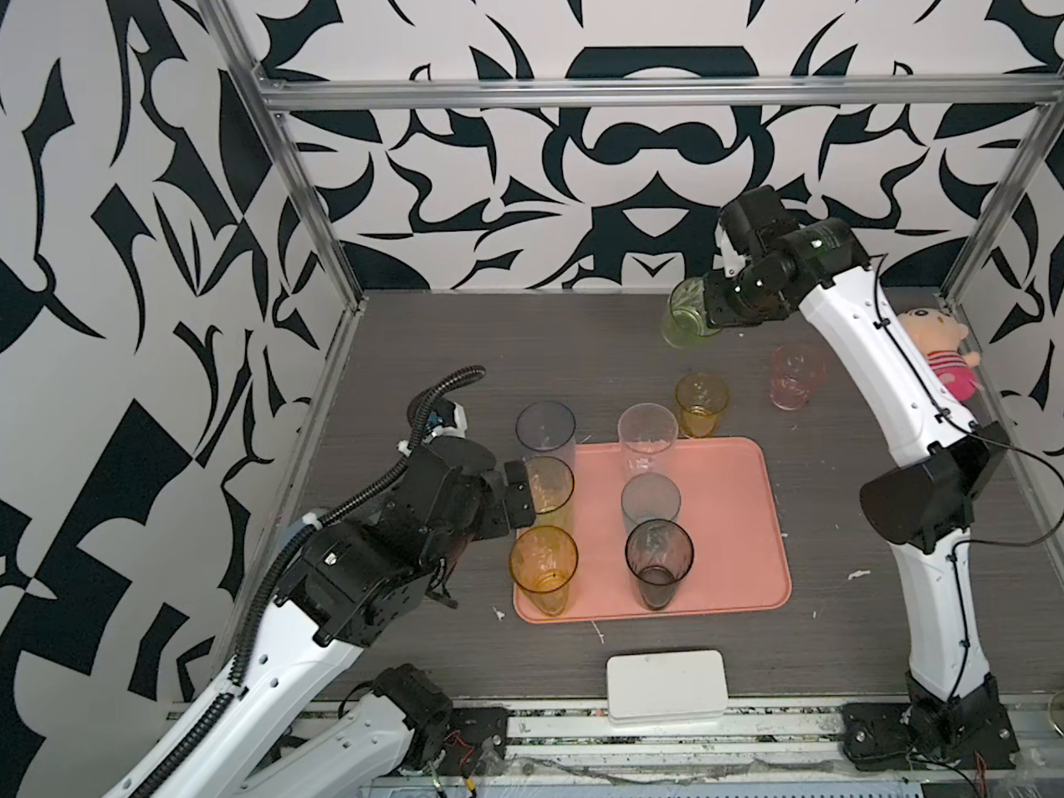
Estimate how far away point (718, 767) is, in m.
0.74
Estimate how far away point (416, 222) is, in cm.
116.0
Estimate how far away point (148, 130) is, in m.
0.76
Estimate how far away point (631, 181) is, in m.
1.11
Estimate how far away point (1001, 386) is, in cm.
115.6
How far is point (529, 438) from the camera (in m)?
0.89
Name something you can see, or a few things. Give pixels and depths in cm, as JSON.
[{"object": "clear tall glass", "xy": [647, 432], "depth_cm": 92.0}, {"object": "pink tray", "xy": [728, 496], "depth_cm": 100.2}, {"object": "teal glass", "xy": [647, 494], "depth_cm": 84.7}, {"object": "blue-purple glass", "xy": [544, 427], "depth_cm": 88.0}, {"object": "dark grey glass", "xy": [658, 555], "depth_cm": 85.3}, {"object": "white box", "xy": [673, 686], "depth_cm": 75.2}]
